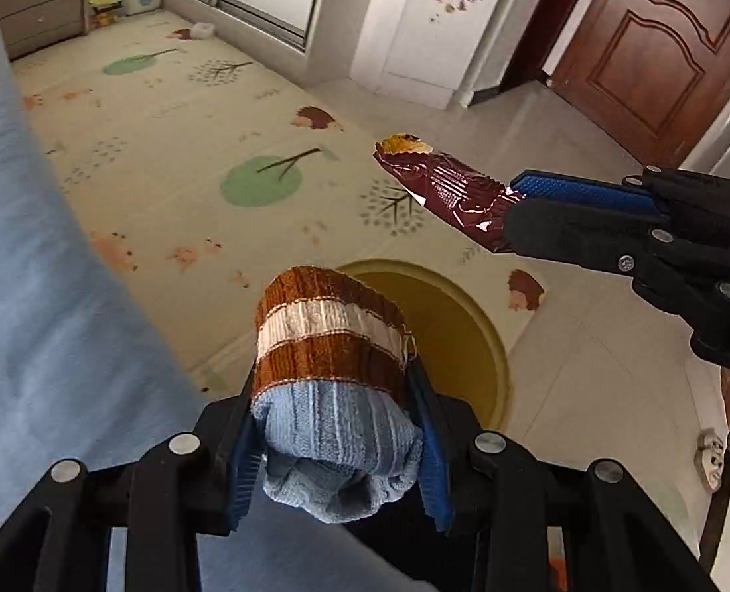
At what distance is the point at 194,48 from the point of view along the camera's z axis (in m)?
1.203

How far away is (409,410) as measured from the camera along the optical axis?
9.6cm

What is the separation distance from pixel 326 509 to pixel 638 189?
0.461 ft

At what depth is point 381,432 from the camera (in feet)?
0.277

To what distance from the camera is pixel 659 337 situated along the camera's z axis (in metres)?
1.092

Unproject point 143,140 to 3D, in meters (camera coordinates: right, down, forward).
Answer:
(-0.567, -0.395, 0.880)

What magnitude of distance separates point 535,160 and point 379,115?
2.073ft

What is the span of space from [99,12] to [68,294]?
6.075 feet

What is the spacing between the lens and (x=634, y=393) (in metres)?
0.926

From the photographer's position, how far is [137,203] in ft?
2.545

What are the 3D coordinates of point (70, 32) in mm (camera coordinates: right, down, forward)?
(-1164, -1038, 1046)

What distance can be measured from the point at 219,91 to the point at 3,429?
4.036 ft

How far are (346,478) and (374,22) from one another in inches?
55.99

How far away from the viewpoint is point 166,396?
0.139 meters

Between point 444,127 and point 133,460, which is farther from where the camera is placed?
point 444,127

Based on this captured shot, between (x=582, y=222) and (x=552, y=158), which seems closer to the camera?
(x=582, y=222)

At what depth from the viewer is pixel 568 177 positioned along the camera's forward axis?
0.409ft

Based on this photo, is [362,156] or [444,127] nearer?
[362,156]

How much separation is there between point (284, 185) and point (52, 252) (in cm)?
82.0

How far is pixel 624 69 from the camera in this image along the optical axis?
1.667m

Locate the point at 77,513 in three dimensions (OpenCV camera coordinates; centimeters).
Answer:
(-5.0, 4.1, 5.2)

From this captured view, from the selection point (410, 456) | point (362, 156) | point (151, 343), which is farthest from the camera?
point (362, 156)

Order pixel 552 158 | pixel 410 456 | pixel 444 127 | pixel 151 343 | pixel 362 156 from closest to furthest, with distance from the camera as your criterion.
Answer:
pixel 410 456
pixel 151 343
pixel 362 156
pixel 444 127
pixel 552 158
